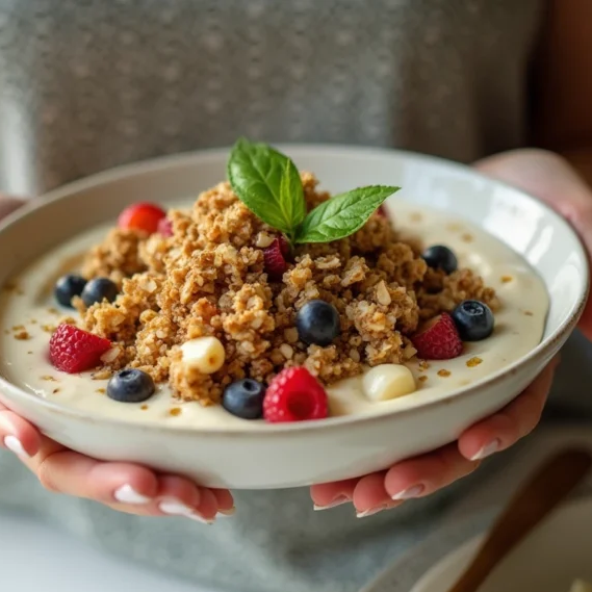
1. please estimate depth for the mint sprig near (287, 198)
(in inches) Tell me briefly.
Roughly 20.9 inches from the viewpoint.
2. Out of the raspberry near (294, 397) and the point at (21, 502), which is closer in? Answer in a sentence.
The raspberry near (294, 397) is the nearer one.
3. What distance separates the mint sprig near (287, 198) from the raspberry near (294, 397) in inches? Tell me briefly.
approx 3.4 inches
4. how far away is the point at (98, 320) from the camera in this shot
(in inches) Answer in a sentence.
The point at (98, 320) sits about 20.7 inches away.
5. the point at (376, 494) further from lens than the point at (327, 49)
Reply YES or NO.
NO
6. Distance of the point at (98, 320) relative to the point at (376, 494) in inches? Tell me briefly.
Roughly 4.6 inches in a straight line.
